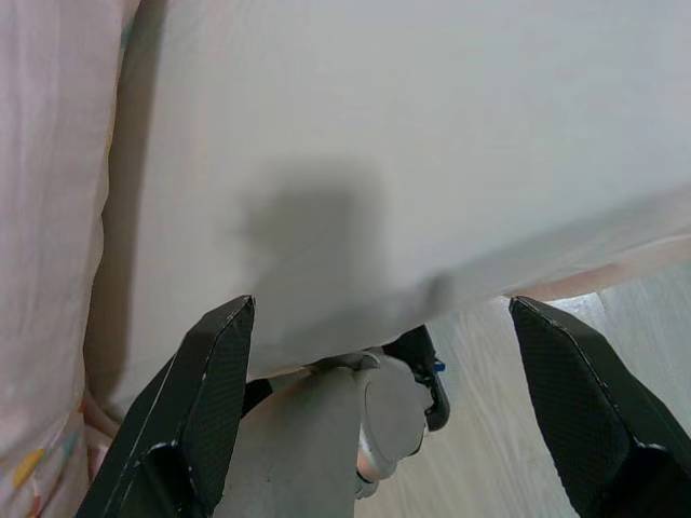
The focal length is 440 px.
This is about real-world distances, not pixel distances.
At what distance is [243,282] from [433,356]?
0.385m

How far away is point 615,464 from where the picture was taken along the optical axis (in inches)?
2.74

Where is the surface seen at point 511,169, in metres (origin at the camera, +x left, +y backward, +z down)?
(-0.065, -0.170, -0.032)

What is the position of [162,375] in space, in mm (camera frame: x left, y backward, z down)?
(33, -77, 22)

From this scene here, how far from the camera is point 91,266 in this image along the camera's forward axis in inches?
8.37

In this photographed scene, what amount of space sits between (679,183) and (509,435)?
538 millimetres

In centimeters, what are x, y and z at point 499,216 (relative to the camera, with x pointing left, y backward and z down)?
(-6.2, -17.5, -1.4)

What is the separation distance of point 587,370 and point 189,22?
197 mm

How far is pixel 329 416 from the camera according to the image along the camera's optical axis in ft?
0.740

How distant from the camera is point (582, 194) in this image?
0.546 feet

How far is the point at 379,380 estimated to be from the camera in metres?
0.322

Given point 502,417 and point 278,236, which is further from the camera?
point 502,417

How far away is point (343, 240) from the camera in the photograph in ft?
0.629

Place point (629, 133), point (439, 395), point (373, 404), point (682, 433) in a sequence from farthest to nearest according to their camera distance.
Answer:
point (439, 395) > point (373, 404) > point (629, 133) > point (682, 433)

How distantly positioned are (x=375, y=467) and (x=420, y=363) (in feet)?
0.701

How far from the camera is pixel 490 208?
0.175m

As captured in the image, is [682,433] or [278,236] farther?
[278,236]

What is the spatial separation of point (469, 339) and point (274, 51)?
1.719 feet

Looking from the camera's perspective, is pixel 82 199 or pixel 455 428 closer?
pixel 82 199

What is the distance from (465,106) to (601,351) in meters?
0.121

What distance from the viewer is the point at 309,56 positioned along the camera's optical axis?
0.187 meters

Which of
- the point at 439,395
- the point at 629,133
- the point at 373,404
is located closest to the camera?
the point at 629,133

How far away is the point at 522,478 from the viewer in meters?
0.602
